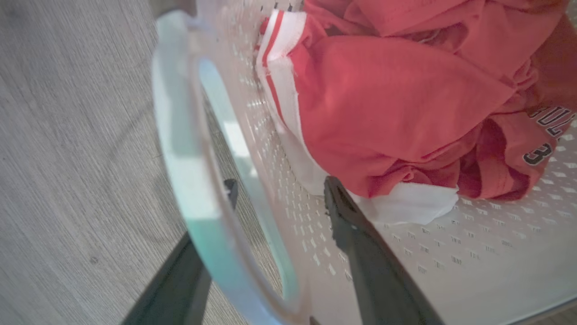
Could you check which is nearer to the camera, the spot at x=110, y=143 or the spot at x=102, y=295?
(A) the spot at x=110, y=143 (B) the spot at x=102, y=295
A
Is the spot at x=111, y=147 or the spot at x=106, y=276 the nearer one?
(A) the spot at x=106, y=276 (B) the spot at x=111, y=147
B
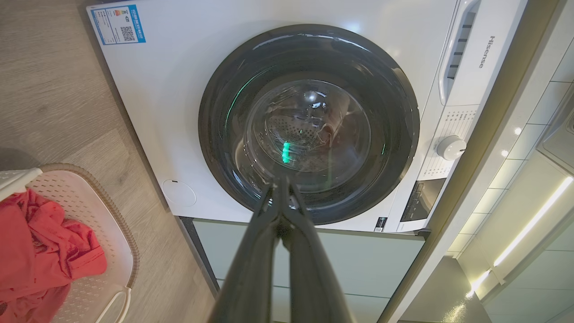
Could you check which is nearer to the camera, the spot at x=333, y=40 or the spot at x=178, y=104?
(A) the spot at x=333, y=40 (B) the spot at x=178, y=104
A
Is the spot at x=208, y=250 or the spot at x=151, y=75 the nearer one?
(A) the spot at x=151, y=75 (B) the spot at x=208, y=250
A
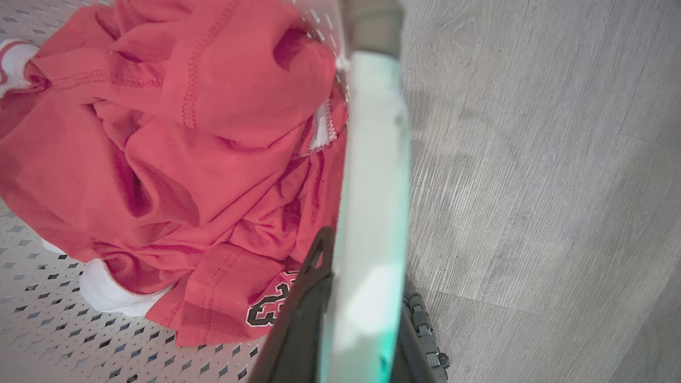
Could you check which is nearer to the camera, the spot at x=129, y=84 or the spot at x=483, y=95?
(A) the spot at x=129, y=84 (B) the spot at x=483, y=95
A
